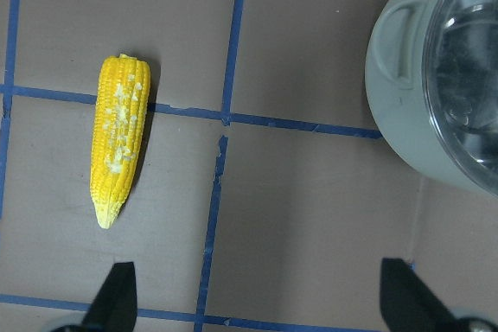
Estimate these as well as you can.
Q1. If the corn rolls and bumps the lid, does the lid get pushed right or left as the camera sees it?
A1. Right

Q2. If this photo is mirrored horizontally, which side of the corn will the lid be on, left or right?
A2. Left

